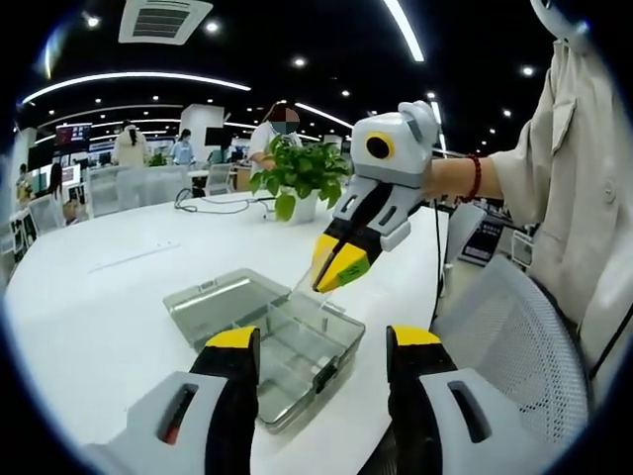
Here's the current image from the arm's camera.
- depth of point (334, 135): 5.51 metres
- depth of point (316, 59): 2.88 metres
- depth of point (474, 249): 2.57 metres
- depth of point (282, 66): 3.11 metres
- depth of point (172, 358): 0.17 metres
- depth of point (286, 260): 0.47 metres
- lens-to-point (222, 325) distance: 0.22 metres
